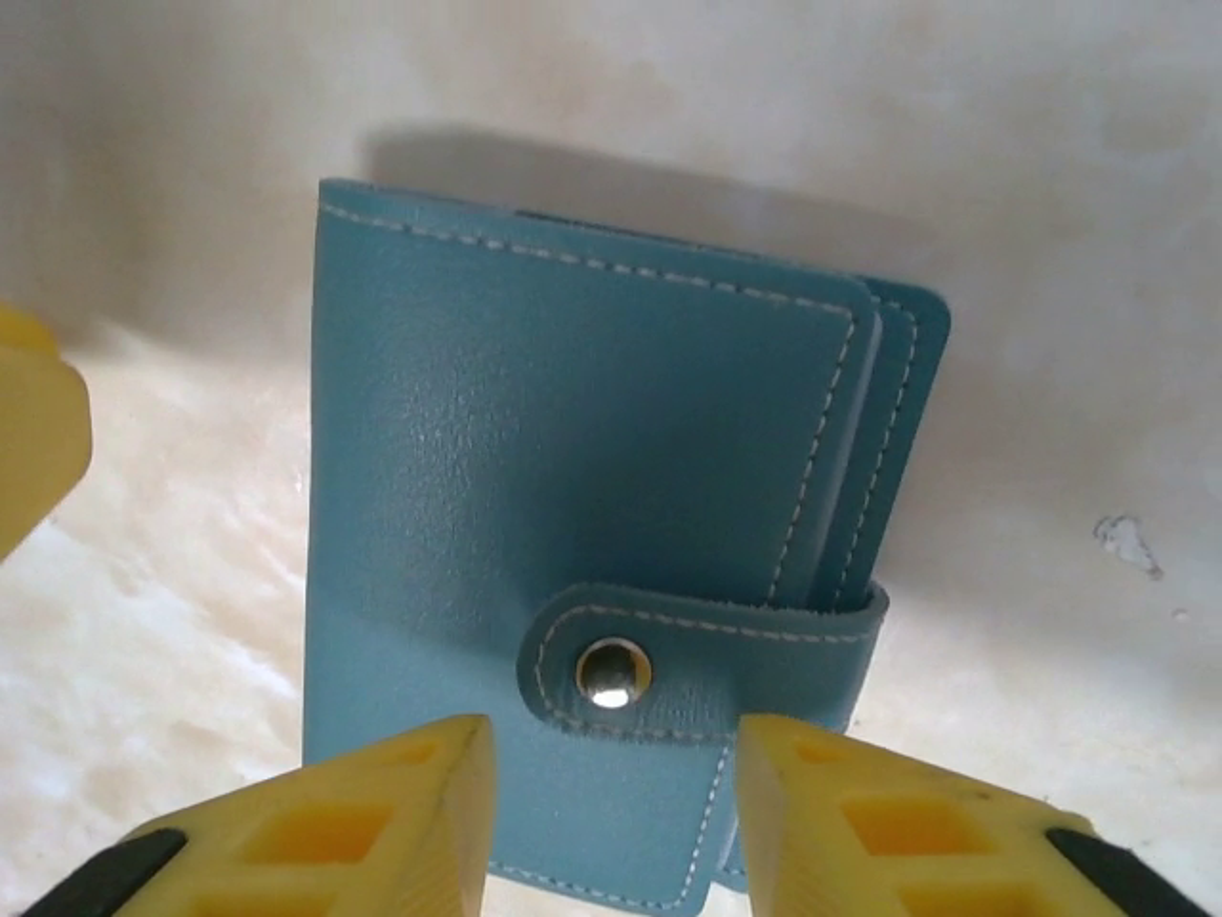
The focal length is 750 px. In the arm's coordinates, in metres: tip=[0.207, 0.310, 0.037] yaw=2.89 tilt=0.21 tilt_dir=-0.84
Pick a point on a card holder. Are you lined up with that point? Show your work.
Card holder: at (596, 438)
Where the gripper would land: (623, 723)
Gap right in the picture ≈ -0.004 m
Gap up in the picture ≈ 0.037 m
Picture right, in the arm's axes = (cos(yaw), sin(yaw)) = (cos(2.89), sin(2.89)) = (-0.969, 0.249)
Picture up, in the arm's axes = (-sin(yaw), cos(yaw)) = (-0.249, -0.969)
Move = gap right × picture right + gap up × picture up = -0.004 × (-0.969, 0.249) + 0.037 × (-0.249, -0.969) = (-0.005, -0.037) m
Target = tip + move = (0.207, 0.310) + (-0.005, -0.037) = (0.202, 0.273) m
Length of the move = √((-0.005)² + (-0.037)²) = 0.037 m
Lined up (within 0.02 m)? 0.037 ≥ 0.02, so no
